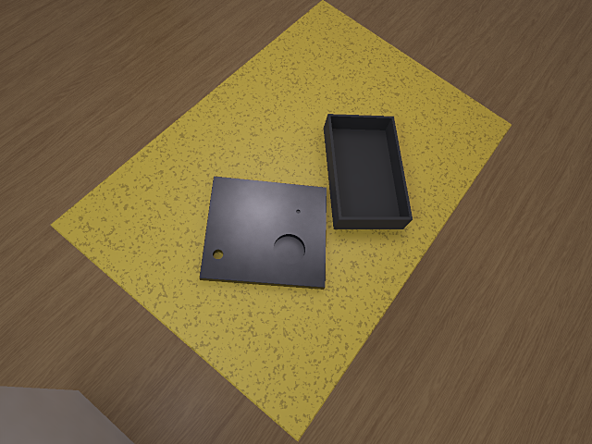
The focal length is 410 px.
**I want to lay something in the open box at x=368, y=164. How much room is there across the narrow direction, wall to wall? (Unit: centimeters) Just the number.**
12

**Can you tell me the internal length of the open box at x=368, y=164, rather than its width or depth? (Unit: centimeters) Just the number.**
20

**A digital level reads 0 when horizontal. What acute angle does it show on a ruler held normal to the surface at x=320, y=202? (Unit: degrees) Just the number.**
90

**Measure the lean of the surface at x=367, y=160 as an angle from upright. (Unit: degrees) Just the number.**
90

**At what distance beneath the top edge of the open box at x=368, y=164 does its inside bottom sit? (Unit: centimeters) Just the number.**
4

